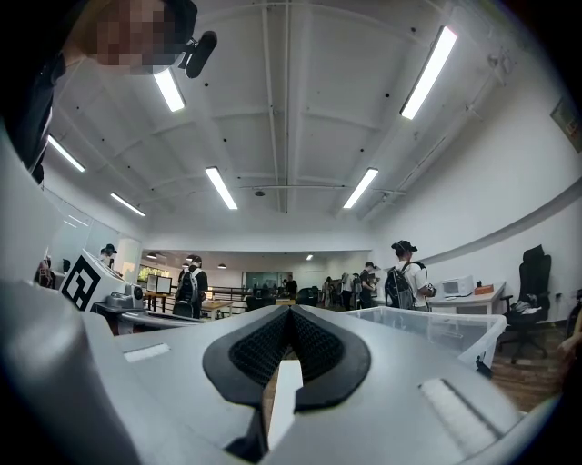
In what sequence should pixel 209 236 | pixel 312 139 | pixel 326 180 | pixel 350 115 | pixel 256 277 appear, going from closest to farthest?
pixel 350 115
pixel 312 139
pixel 326 180
pixel 209 236
pixel 256 277

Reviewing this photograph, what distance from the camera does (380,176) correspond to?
2.522 m

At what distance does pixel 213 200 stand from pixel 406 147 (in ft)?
15.341

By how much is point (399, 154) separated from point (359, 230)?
2.476m

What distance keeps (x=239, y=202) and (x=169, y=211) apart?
289.1 cm

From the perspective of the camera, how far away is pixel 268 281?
4.998m

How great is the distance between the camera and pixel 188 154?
2206 mm

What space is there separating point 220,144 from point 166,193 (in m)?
2.668

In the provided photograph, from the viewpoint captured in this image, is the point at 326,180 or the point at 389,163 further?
the point at 326,180

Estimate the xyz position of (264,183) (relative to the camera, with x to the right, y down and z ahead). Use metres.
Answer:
(-0.639, -1.234, 3.098)

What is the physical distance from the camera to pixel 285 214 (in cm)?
407.4

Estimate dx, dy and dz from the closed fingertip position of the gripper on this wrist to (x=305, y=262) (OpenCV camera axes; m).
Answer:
(0.552, 1.010, 5.192)

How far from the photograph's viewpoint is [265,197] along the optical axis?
3622mm

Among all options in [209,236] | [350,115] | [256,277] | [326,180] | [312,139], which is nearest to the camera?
[350,115]

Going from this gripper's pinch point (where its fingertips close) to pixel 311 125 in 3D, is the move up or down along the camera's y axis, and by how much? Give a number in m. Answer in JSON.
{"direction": "up", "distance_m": 1.760}

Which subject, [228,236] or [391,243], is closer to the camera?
[391,243]

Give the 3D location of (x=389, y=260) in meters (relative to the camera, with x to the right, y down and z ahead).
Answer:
(2.678, 0.687, 3.239)

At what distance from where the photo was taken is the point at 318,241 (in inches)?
152.01

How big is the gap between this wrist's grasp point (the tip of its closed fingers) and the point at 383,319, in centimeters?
76.8

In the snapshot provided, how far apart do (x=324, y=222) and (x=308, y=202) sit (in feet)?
2.565

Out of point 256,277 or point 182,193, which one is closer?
point 182,193

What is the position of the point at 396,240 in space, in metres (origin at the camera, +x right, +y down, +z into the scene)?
(2.661, 0.132, 2.991)

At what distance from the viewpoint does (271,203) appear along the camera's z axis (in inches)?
153.96

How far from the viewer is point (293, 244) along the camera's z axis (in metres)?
3.803

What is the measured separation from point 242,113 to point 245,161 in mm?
1002

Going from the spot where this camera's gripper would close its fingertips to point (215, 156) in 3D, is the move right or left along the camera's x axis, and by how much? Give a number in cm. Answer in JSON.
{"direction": "left", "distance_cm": 152.4}

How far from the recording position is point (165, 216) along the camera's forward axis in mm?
3888
